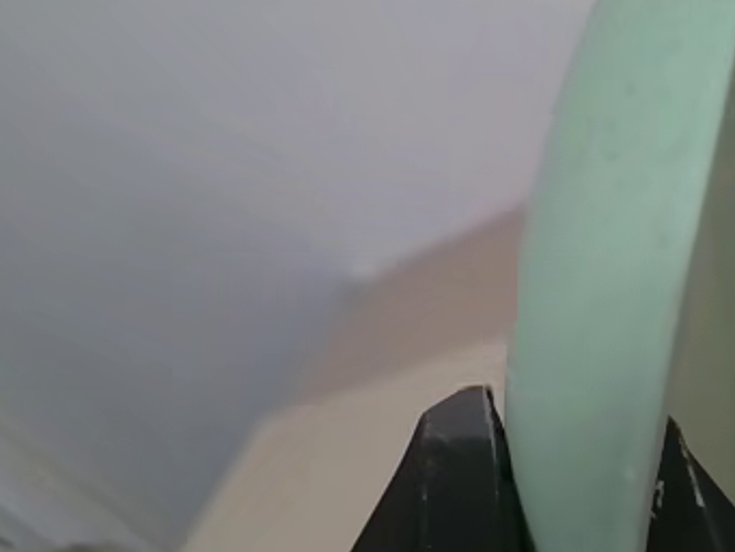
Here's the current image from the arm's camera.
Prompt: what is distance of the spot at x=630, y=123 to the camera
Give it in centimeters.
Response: 6.6

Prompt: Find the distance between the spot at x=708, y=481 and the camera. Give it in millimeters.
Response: 65

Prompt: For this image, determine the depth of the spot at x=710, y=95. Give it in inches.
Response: 2.4

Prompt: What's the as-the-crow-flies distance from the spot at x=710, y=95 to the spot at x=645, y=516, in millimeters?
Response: 31

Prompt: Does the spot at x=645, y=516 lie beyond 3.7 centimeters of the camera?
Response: Yes

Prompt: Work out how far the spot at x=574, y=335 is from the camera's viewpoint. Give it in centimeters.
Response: 6.5

